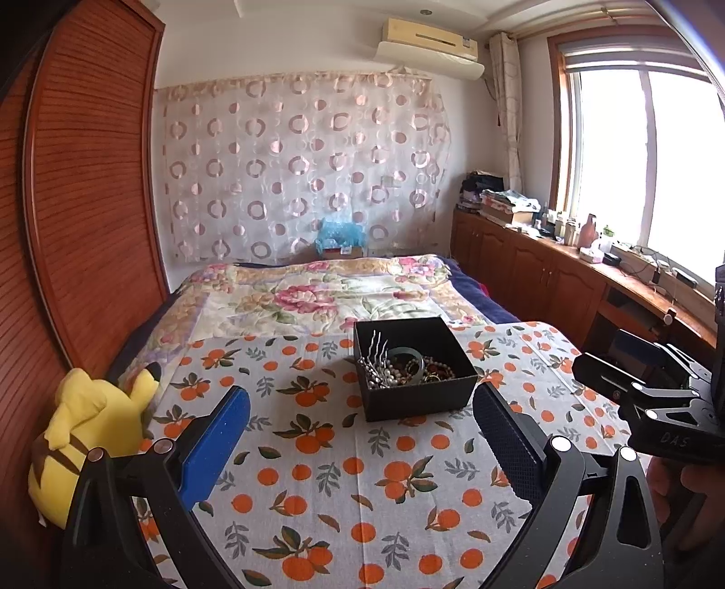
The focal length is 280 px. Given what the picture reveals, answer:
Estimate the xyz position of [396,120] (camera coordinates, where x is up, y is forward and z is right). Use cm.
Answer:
(142.9, 176.5, 26.1)

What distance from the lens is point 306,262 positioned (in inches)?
84.96

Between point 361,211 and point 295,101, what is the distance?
1.022 meters

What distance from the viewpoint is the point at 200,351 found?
1.279 feet

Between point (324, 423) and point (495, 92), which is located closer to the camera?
point (324, 423)

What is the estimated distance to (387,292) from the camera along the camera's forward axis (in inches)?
49.00

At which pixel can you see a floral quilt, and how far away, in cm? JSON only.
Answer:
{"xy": [326, 295], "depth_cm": 121.3}

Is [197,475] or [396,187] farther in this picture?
[396,187]

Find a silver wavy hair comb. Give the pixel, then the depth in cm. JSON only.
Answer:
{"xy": [379, 351], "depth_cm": 38.7}

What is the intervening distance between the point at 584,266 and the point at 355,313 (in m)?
1.161

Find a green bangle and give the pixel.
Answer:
(414, 356)

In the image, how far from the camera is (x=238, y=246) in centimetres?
197.7

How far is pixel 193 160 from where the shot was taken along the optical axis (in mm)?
1573

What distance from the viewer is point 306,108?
1.610 m

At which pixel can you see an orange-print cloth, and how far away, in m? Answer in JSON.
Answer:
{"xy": [344, 475], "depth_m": 0.240}

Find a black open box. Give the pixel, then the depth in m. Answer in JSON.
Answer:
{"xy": [414, 398], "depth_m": 0.288}

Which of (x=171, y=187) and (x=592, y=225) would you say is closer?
(x=592, y=225)

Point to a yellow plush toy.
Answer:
(85, 434)

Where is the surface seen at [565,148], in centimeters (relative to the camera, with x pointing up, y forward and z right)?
(113.0, 133.5, 143.5)

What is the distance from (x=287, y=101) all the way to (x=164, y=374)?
1916 millimetres

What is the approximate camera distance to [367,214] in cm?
210.5

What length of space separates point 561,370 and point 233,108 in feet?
7.480

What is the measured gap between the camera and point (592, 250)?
3.504ft
